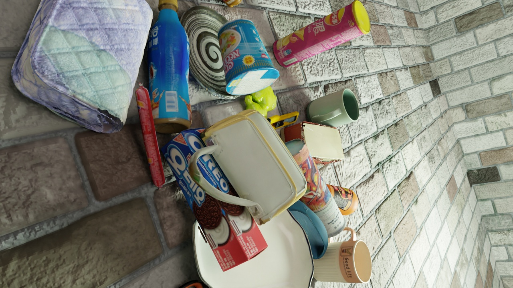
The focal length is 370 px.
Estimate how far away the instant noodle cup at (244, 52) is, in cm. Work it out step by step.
Edge pixels: (224, 24), (258, 91)
Physical size ≈ 13.4 cm
Size in the image = √((258 - 224)² + (91 - 24)²) = 75 px
Depth = focal length × physical size / size in the image = 370 × 13.4 / 75 = 66.1 cm
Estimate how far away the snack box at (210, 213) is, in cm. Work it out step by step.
Edge pixels: (177, 134), (247, 261)
Physical size ≈ 21.3 cm
Size in the image = √((247 - 177)² + (261 - 134)²) = 145 px
Depth = focal length × physical size / size in the image = 370 × 21.3 / 145 = 54.4 cm
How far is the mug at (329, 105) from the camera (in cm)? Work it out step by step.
Edge pixels: (307, 119), (357, 102)
Physical size ≈ 12.8 cm
Size in the image = √((357 - 307)² + (119 - 102)²) = 53 px
Depth = focal length × physical size / size in the image = 370 × 12.8 / 53 = 89.4 cm
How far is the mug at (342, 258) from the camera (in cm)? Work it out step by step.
Edge pixels: (313, 261), (371, 261)
Physical size ≈ 12.3 cm
Size in the image = 371 - 313 = 58 px
Depth = focal length × physical size / size in the image = 370 × 12.3 / 58 = 78.5 cm
